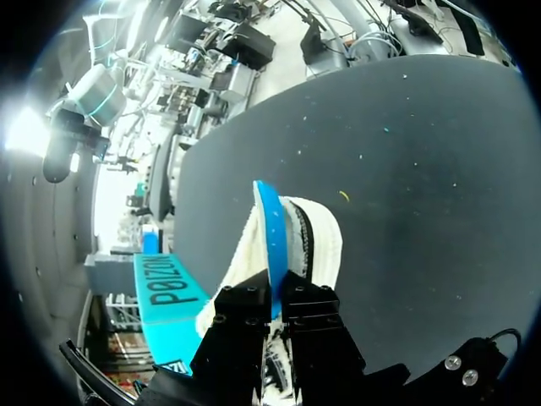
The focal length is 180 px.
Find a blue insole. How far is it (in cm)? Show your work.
Position in the image: (269, 223)
Endpoints: (266, 250), (287, 247)
Apparent size = sqrt((287 - 266)**2 + (250 - 247)**2) = 21 px
Real size ~ 1.2 cm
Distance from the camera = focal length * real size / apparent size = 180 * 1.2 / 21 = 10.3 cm
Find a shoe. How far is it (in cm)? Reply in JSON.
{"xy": [325, 247], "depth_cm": 11.7}
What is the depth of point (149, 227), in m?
1.309
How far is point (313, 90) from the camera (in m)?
0.181
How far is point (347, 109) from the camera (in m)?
0.148
